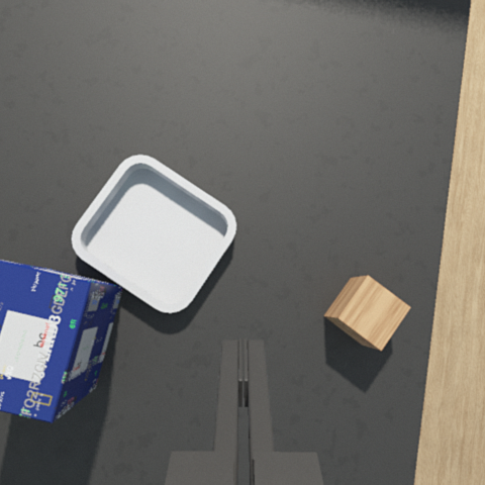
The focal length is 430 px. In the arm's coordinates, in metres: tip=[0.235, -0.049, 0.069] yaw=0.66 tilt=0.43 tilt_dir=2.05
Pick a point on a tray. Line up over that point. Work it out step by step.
Tray: at (154, 233)
Going straight down, the gripper lands at: (228, 330)
Gap right in the image ≈ -0.053 m
Gap up in the image ≈ 0.068 m
Image right, in the arm's axes = (cos(yaw), sin(yaw)) = (cos(0.66), sin(0.66)) = (0.790, 0.613)
Image up, in the arm's axes = (-sin(yaw), cos(yaw)) = (-0.613, 0.790)
Move = gap right × image right + gap up × image up = -0.053 × (0.790, 0.613) + 0.068 × (-0.613, 0.790) = (-0.084, 0.021) m
New position = tip + move = (0.235, -0.049) + (-0.084, 0.021) = (0.151, -0.028) m
Distance to move = √((-0.084)² + 0.021²) = 0.087 m
Lined up before the move (within 0.02 m)? 0.087 ≥ 0.02, so no
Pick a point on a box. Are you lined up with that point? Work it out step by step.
Box: at (33, 341)
Going straight down, the gripper lands at: (228, 330)
Gap right in the image ≈ -0.102 m
Gap up in the image ≈ 0.001 m
Image right, in the arm's axes = (cos(yaw), sin(yaw)) = (cos(0.66), sin(0.66)) = (0.790, 0.613)
Image up, in the arm's axes = (-sin(yaw), cos(yaw)) = (-0.613, 0.790)
Move = gap right × image right + gap up × image up = -0.102 × (0.790, 0.613) + 0.001 × (-0.613, 0.790) = (-0.081, -0.062) m
New position = tip + move = (0.235, -0.049) + (-0.081, -0.062) = (0.154, -0.111) m
Distance to move = √((-0.081)² + (-0.062)²) = 0.102 m
Lined up (within 0.02 m)? 0.102 ≥ 0.02, so no
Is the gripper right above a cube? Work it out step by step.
Cube: at (367, 311)
Going straight down, the gripper lands at: (228, 330)
Gap right in the image ≈ 0.088 m
Gap up in the image ≈ 0.014 m
Image right, in the arm's axes = (cos(yaw), sin(yaw)) = (cos(0.66), sin(0.66)) = (0.790, 0.613)
Image up, in the arm's axes = (-sin(yaw), cos(yaw)) = (-0.613, 0.790)
Move = gap right × image right + gap up × image up = 0.088 × (0.790, 0.613) + 0.014 × (-0.613, 0.790) = (0.061, 0.065) m
New position = tip + move = (0.235, -0.049) + (0.061, 0.065) = (0.296, 0.016) m
Distance to move = √(0.061² + 0.065²) = 0.089 m
Lined up (within 0.02 m)? 0.089 ≥ 0.02, so no
